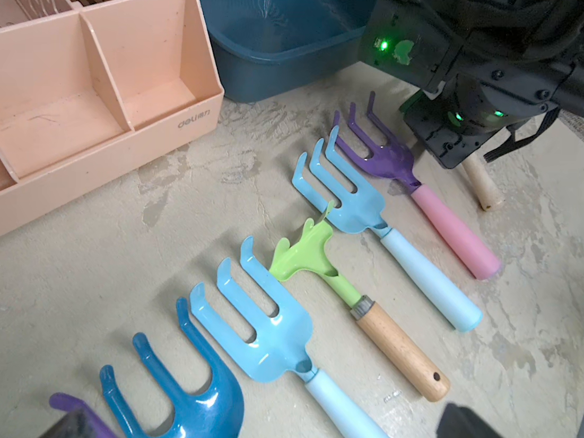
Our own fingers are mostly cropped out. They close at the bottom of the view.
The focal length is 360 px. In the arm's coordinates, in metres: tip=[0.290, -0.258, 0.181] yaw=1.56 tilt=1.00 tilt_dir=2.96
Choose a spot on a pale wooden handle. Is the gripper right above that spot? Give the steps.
Pale wooden handle: pixel (413, 363)
Going straight down, the gripper lands at: (209, 432)
Gap right in the image ≈ 0.149 m
Gap up in the image ≈ 0.043 m
Image right, in the arm's axes = (cos(yaw), sin(yaw)) = (cos(1.56), sin(1.56)) = (0.011, 1.000)
Image up, in the arm's axes = (-sin(yaw), cos(yaw)) = (-1.000, 0.011)
Move = gap right · image right + gap up · image up = 0.149 · (0.011, 1.000) + 0.043 · (-1.000, 0.011) = (-0.041, 0.149) m
New position = tip + move = (0.290, -0.258) + (-0.041, 0.149) = (0.249, -0.109) m
Length of the move = √((-0.041)² + 0.149²) = 0.155 m
Lined up (within 0.02 m)? 0.155 ≥ 0.02, so no
